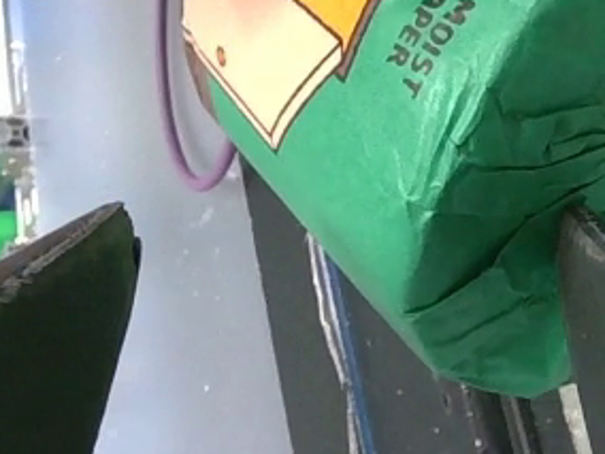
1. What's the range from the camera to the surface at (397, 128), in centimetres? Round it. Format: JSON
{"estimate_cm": 13}
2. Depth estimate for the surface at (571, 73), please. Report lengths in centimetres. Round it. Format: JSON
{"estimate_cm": 12}
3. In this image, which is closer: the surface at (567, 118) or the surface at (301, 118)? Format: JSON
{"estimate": "surface at (567, 118)"}
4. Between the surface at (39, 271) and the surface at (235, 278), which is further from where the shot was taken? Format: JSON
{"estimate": "surface at (235, 278)"}
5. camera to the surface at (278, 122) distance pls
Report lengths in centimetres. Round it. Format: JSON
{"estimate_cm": 15}
